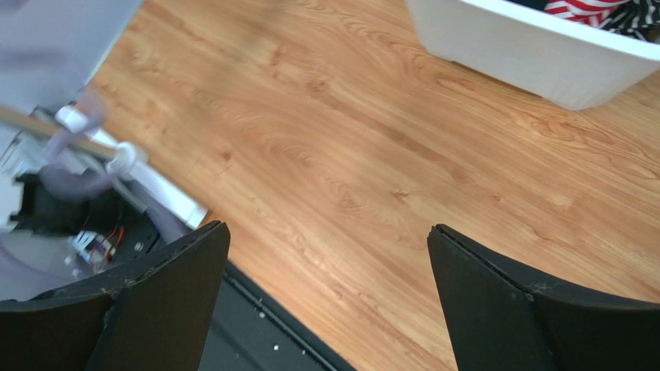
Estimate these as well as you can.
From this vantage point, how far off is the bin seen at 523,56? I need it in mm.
332 mm
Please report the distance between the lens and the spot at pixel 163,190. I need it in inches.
20.6 in
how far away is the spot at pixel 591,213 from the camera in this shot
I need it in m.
0.378 m
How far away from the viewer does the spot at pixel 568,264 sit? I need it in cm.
37.6 cm
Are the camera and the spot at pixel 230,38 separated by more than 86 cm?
No
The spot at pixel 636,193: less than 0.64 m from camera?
Yes
